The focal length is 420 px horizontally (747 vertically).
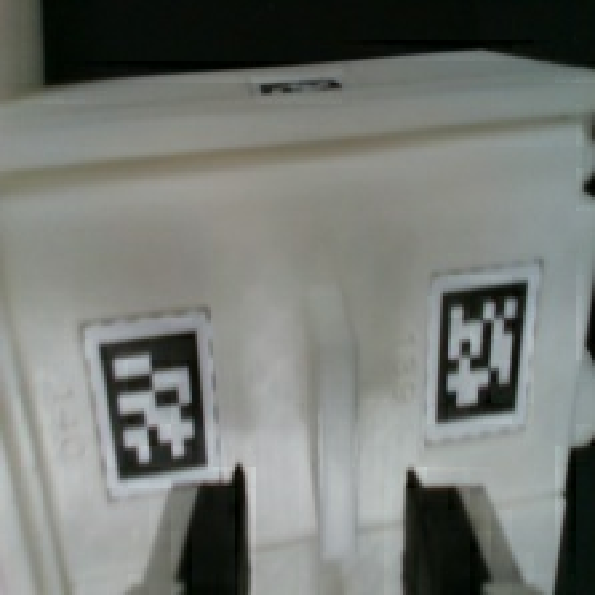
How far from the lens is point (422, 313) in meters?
0.095

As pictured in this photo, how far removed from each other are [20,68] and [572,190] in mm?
137

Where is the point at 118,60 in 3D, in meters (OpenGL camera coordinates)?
(-0.054, 0.040, -0.128)

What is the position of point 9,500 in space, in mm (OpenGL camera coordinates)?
(-63, -25, -93)

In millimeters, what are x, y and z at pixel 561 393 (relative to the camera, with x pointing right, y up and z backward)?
(65, -13, -103)

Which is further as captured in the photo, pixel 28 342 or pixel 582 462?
pixel 582 462

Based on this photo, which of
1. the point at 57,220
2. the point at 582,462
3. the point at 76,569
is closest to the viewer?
the point at 57,220

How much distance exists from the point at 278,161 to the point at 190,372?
0.107 feet

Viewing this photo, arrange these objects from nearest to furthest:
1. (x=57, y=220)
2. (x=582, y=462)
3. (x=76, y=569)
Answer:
(x=57, y=220), (x=76, y=569), (x=582, y=462)

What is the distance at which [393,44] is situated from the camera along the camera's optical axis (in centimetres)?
13.6

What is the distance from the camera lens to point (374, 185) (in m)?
0.087

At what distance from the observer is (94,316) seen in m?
0.088

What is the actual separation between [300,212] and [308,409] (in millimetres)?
27

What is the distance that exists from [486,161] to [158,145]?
0.067m

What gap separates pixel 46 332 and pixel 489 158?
9.4 centimetres

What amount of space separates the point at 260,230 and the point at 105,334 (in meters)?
0.035

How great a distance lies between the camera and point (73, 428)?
0.308 ft

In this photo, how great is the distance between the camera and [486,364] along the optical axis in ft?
0.326

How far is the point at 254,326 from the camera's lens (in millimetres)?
92

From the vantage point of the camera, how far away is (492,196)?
90 millimetres

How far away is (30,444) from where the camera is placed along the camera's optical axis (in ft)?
0.305

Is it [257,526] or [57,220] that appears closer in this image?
[57,220]
